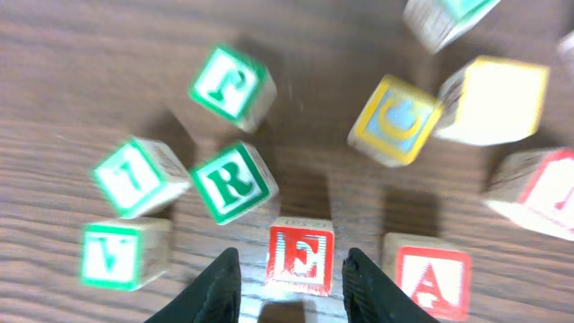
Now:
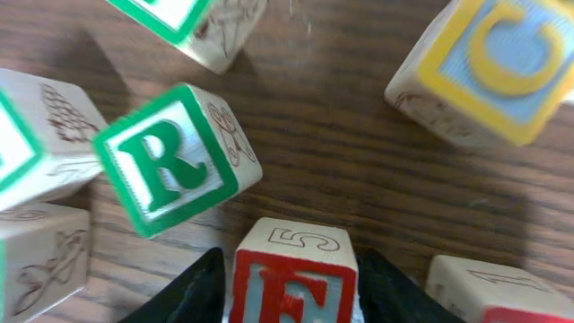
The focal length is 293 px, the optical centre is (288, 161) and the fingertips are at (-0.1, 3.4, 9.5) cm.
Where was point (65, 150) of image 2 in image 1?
[173, 180]
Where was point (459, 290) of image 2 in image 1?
[394, 246]
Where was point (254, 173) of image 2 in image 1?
[275, 188]
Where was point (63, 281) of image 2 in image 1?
[159, 262]
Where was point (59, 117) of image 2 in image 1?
[166, 163]
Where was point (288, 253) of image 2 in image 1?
[297, 227]
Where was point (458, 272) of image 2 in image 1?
[395, 238]
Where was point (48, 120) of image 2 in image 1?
[163, 165]
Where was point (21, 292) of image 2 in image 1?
[144, 264]
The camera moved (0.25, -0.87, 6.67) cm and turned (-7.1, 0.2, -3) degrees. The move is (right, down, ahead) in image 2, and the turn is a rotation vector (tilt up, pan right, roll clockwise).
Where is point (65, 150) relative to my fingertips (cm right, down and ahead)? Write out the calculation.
Match in image 1: (173, 180)
Lens distortion: small
Without the rotation = (173, 180) rotated by (7.1, -0.2, 3) degrees = (172, 138)
Parallax in x = 172 - 65 = 107 px
Pixels from centre = 172 - 288 = -116 px
Depth = (focal length · move right - pixels from centre · move ahead) / parallax = (293 · 0.25 - (-116) · 6.67) / 107 = (73.25 - (-773.72)) / 107 = 846.97 / 107 = 7.9 cm
Right of the camera ≈ -6.2 cm
Down from the camera ≈ -0.3 cm
Offset = (right, down, depth) - fingertips = (-6.2, -0.3, 7.9) - (-0.1, 3.4, 9.5) = (-6.1, -3.7, -1.6) cm
Between the fingers? no
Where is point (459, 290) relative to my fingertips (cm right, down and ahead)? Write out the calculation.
Match in image 1: (394, 246)
Lens distortion: small
Without the rotation = (394, 246) rotated by (7.1, -0.2, 3) degrees = (386, 213)
Parallax in y = 213 - 290 = -77 px
Pixels from centre = 213 - 161 = 52 px
Depth = (focal length · move down - pixels from centre · move ahead) / parallax = (293 · (-0.87) - 52 · 6.67) / (-77) = (-254.91 - 346.84) / (-77) = -601.75 / (-77) = 7.8 cm
Right of the camera = (x - centre x) · depth / focal length = (459 - 288) · 7.8 / 293 = 4.6 cm
Down from the camera = (y - centre y) · depth / focal length = (290 - 161) · 7.8 / 293 = 3.4 cm
Offset = (right, down, depth) - fingertips = (4.6, 3.4, 7.8) - (-0.1, 3.4, 9.5) = (4.7, 0.0, -1.7) cm
Between the fingers? maybe
